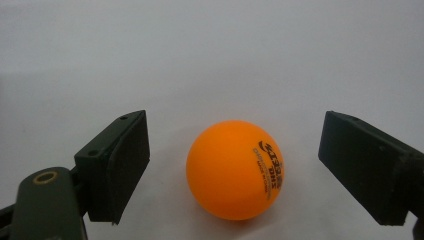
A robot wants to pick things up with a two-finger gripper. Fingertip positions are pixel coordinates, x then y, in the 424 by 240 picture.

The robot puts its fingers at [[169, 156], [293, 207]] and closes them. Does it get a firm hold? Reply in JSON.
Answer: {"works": true}

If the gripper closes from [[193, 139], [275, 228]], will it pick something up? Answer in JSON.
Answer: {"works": true}

